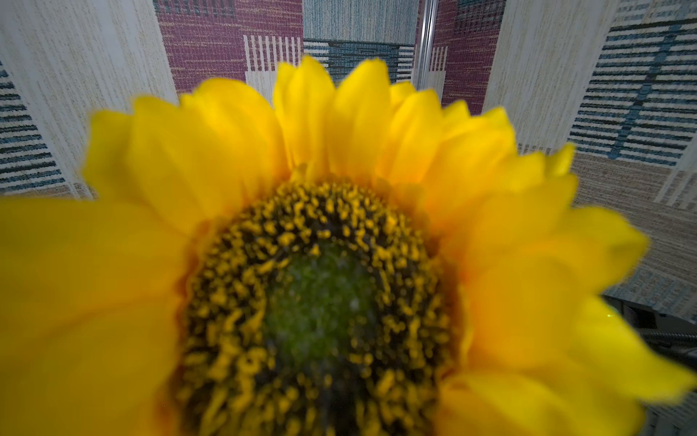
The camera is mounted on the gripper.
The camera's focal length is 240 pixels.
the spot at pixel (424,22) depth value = 72.3 cm
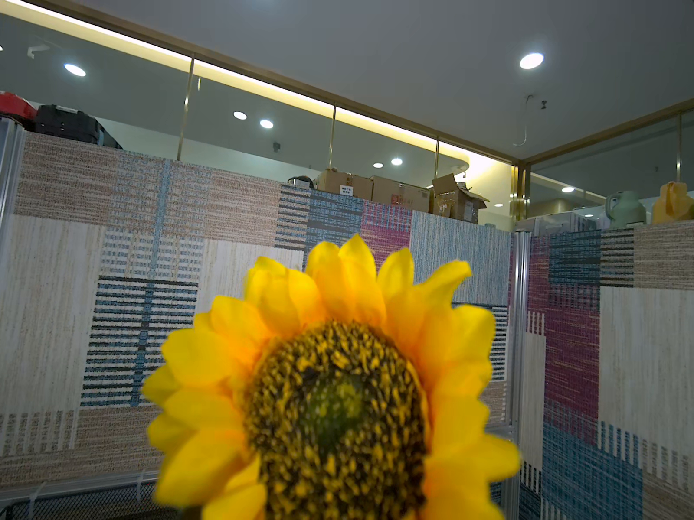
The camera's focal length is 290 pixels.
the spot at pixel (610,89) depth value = 180.0 cm
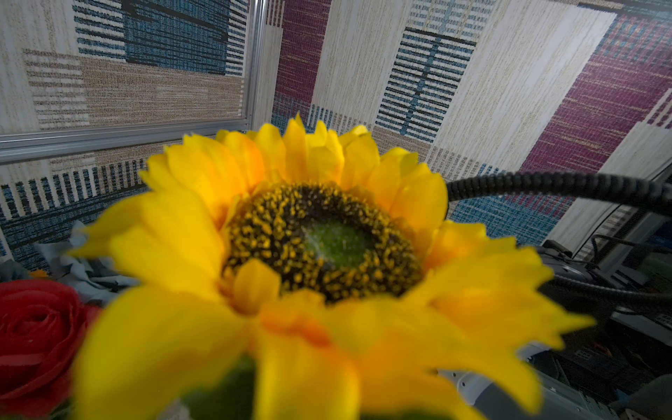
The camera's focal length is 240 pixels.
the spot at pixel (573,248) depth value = 57.1 cm
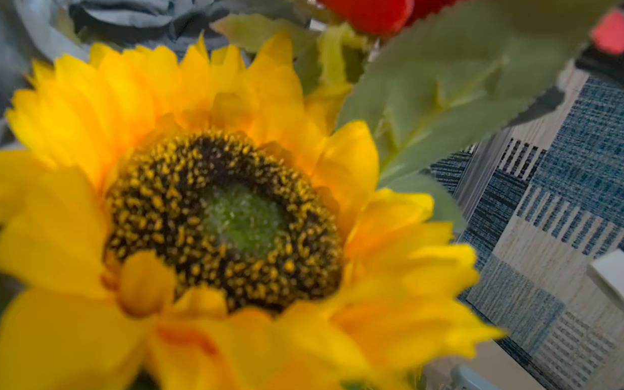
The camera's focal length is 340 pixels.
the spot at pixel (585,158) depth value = 65.2 cm
